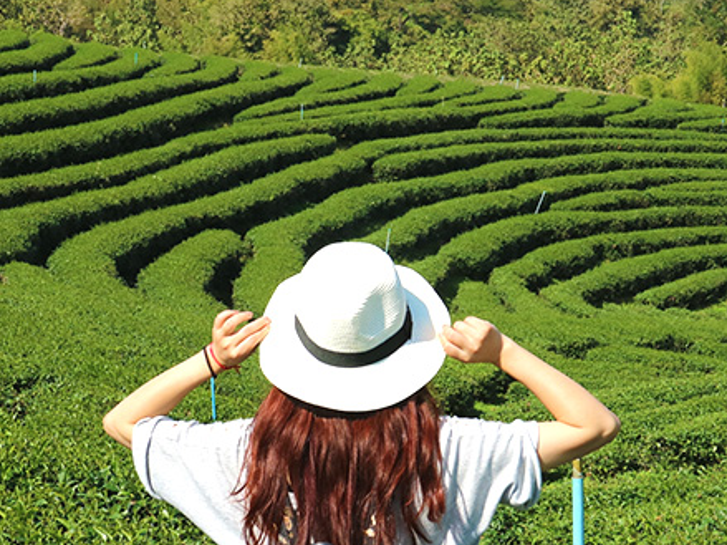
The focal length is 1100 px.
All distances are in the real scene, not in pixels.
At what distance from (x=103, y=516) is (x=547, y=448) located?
8.45 ft

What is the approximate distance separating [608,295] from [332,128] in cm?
1095

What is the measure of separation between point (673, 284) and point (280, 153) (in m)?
11.0

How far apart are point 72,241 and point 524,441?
69.8ft

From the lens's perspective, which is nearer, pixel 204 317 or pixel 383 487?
pixel 383 487

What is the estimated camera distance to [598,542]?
6.12 m

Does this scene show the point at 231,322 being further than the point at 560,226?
No

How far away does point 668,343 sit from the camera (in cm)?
2101

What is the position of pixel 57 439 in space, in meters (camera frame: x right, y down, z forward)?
(-1.80, 0.98, 6.46)

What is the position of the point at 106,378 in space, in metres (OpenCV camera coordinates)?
(-2.52, 1.04, 10.76)

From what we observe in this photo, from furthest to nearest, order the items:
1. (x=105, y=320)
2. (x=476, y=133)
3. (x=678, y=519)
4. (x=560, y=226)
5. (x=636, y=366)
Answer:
(x=476, y=133)
(x=560, y=226)
(x=636, y=366)
(x=105, y=320)
(x=678, y=519)

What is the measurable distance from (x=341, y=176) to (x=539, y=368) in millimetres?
27272

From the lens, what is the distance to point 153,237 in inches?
938

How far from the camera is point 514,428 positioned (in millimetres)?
2731

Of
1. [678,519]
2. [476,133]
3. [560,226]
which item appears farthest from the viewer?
[476,133]

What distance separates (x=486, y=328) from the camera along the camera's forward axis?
2.68 metres

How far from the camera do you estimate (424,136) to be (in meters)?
33.6

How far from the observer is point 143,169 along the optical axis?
27572 millimetres

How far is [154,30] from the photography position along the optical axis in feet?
233

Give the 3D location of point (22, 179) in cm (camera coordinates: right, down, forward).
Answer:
(-788, -214, 2527)

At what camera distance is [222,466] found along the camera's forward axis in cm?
275

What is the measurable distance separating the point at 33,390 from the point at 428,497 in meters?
7.65

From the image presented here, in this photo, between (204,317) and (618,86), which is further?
(618,86)
